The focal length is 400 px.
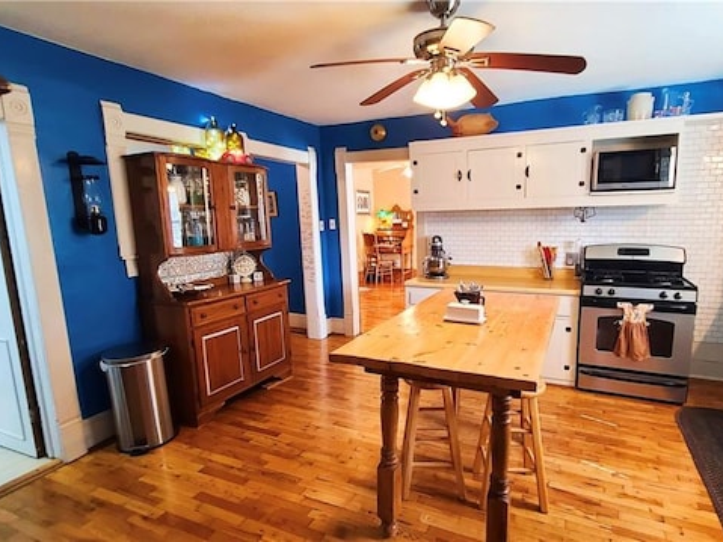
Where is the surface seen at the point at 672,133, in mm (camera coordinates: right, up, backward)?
(2336, 1030, -2794)

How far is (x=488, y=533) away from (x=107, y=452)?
238 centimetres

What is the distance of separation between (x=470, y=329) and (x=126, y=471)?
7.05ft

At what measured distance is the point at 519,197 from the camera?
3.35 meters

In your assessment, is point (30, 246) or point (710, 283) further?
point (710, 283)

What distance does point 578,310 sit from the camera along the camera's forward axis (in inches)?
117

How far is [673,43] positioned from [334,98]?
2.44 metres

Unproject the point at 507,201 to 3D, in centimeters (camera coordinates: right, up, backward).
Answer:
(129, 60, -341)

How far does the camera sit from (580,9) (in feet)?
6.26

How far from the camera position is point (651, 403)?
9.10ft

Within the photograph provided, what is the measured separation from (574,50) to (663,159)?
1.16 m

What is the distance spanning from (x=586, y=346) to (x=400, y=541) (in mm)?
2077

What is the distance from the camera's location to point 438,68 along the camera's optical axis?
70.8 inches

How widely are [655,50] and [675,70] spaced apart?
50 cm

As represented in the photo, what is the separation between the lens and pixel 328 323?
4943 mm

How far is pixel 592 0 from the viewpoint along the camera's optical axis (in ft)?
6.00

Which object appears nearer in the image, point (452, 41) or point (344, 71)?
point (452, 41)

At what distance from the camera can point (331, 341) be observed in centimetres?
467

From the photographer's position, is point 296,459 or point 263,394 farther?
point 263,394

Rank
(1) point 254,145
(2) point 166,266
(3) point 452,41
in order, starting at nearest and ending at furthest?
1. (3) point 452,41
2. (2) point 166,266
3. (1) point 254,145

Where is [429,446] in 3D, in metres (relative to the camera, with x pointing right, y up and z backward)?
(0.43, -1.09, -2.49)

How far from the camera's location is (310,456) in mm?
2479

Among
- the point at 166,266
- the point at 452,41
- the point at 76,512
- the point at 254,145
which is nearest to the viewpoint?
the point at 452,41
